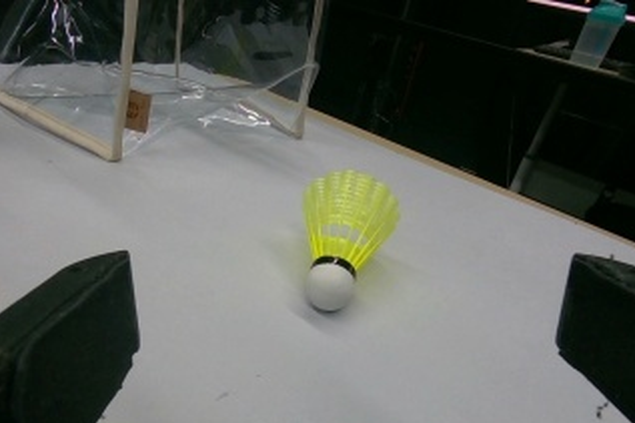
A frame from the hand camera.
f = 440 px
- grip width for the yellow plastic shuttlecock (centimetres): 4.6
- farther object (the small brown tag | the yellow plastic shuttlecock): small brown tag
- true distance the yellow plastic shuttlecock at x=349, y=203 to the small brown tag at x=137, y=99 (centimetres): 20.0
